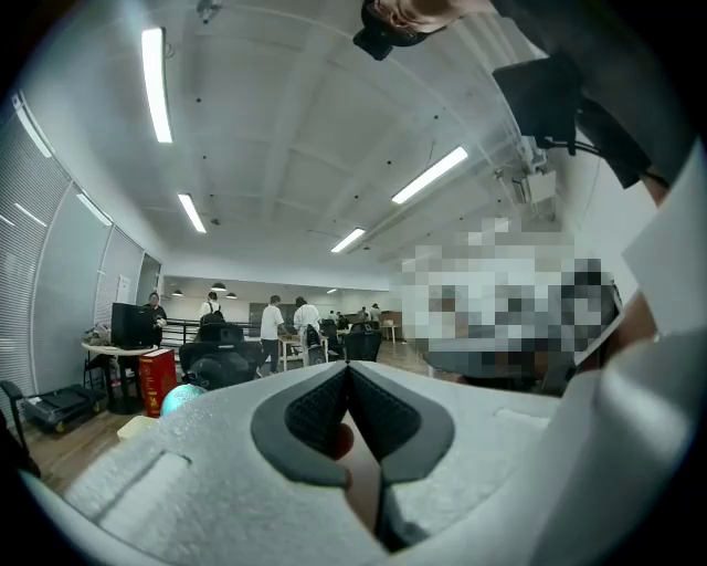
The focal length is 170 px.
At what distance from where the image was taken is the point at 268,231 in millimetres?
4737

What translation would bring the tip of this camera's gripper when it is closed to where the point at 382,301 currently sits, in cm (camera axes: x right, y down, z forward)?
(125.8, 73.3, 612.5)

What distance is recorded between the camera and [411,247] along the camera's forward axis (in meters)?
5.62

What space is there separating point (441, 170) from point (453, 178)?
4.339 ft

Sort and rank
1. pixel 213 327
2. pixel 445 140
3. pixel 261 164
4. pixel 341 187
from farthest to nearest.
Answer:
pixel 341 187 > pixel 261 164 > pixel 445 140 > pixel 213 327

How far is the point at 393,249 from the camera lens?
5830mm

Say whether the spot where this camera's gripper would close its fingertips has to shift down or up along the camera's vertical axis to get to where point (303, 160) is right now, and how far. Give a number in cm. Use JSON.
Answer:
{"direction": "up", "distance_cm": 222.4}

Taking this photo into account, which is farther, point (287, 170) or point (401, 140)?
point (287, 170)

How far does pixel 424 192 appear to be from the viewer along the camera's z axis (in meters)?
3.12

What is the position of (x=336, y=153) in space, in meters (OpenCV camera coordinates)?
(-0.226, -2.216, 2.480)

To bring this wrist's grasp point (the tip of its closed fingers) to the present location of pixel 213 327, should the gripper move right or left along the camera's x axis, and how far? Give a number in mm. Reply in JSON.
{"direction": "left", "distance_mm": 875}

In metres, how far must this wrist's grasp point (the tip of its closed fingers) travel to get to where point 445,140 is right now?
3.35

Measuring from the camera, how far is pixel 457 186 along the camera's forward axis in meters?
2.68

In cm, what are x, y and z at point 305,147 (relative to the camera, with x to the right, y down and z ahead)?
(-73.7, -223.7, 231.9)

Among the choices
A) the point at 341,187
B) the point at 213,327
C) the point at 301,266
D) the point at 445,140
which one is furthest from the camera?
the point at 301,266

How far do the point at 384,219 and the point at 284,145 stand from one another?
9.380 ft

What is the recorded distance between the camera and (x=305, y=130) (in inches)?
79.43

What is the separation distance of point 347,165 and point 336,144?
1.599 feet

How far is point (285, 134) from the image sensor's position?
2014 millimetres

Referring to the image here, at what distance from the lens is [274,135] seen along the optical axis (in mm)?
1991

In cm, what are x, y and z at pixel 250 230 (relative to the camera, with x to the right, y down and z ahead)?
(-299.3, -151.6, 450.2)

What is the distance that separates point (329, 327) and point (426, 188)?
4.28 metres

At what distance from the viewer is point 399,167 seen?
2.67 m

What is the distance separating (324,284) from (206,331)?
4667mm

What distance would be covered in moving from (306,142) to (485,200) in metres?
4.07

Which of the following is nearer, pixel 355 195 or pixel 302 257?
pixel 355 195

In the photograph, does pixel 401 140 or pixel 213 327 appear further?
pixel 401 140
